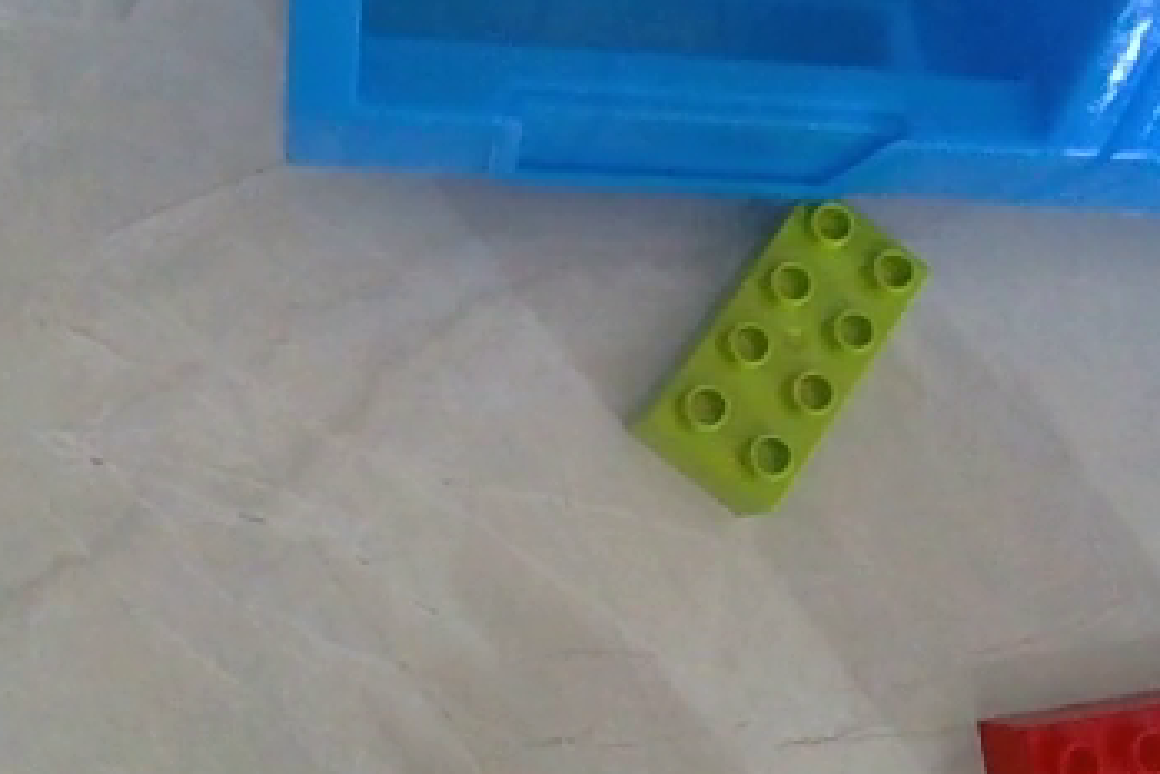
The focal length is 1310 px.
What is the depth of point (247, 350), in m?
0.266
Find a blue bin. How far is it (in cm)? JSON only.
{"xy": [629, 124], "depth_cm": 23.3}
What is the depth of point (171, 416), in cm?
26.1
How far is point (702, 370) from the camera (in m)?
0.263
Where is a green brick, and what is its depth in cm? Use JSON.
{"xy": [786, 357], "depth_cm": 26.5}
